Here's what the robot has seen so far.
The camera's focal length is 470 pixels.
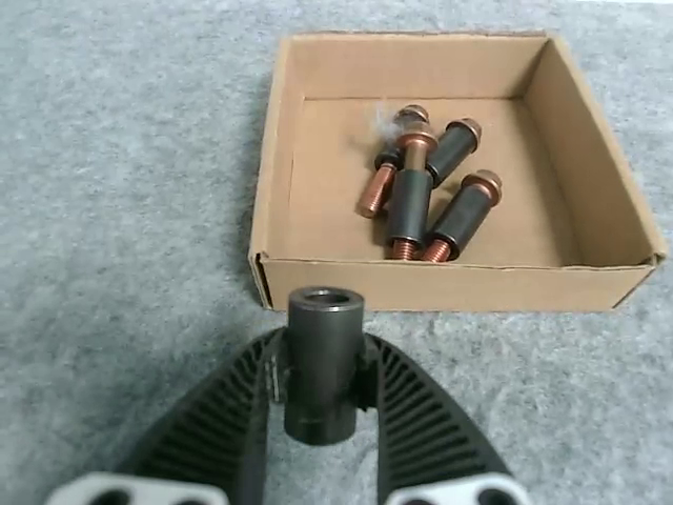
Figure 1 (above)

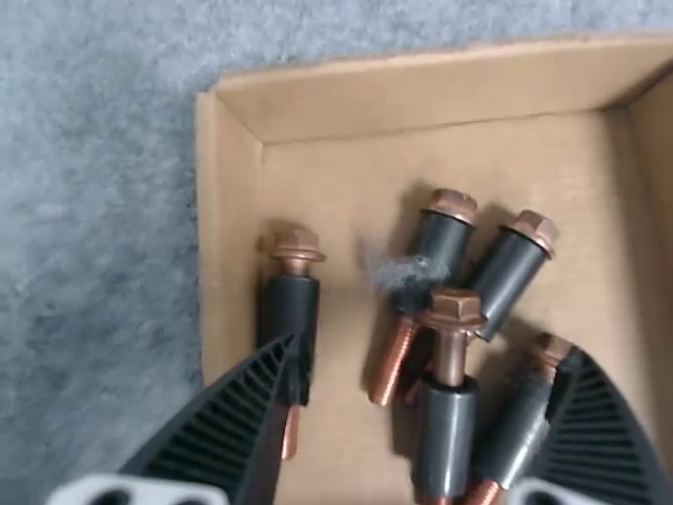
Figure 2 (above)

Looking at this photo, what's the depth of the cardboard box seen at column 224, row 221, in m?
0.142
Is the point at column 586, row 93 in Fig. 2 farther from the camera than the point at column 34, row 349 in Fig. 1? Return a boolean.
False
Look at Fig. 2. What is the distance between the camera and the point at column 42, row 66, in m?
0.197
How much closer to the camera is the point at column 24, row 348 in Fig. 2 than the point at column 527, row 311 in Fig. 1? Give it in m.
0.031
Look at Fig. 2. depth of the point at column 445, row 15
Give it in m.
0.191
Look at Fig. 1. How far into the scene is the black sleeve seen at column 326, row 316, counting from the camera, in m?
0.110
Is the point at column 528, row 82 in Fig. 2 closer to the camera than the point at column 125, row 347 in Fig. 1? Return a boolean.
True
